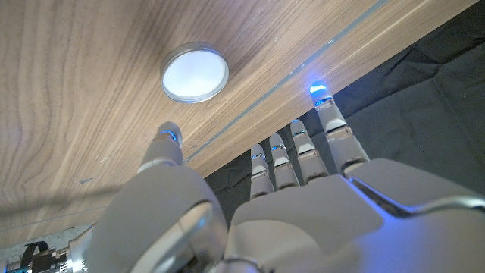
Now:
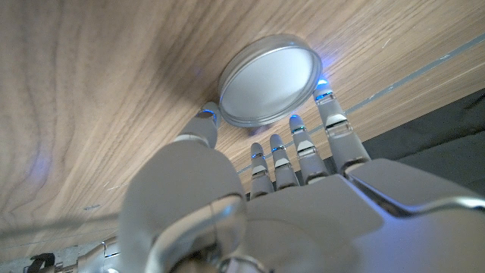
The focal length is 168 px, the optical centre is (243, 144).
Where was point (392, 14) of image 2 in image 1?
[268, 22]
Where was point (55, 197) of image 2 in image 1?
[58, 170]
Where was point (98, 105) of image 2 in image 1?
[89, 93]
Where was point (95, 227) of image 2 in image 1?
[89, 204]
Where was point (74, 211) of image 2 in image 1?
[72, 185]
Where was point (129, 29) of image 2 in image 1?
[105, 49]
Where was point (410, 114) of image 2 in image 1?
[339, 83]
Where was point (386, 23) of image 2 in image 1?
[268, 27]
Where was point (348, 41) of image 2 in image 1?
[247, 40]
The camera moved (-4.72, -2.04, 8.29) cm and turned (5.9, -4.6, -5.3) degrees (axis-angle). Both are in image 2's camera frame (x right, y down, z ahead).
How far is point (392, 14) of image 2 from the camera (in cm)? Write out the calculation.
In image 1: (268, 22)
Lens distortion: small, but non-square pixels can throw off triangulation
Depth ~ 11.4 cm
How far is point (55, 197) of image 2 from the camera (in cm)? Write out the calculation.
In image 1: (58, 170)
Lens distortion: small
Corrected for the turn = (58, 170) rotated by (-5.9, 4.6, 5.3) degrees = (81, 170)
Disparity in y = 170 - 197 = -27 px
Pixels from centre = 170 - 144 = 26 px
Depth = (focal length * move down - pixels from centre * move ahead) / disparity = (168 * (-2.04) - 26 * 8.29) / (-27) = (-342.72 - 215.54) / (-27) = -558.26 / (-27) = 20.7 cm
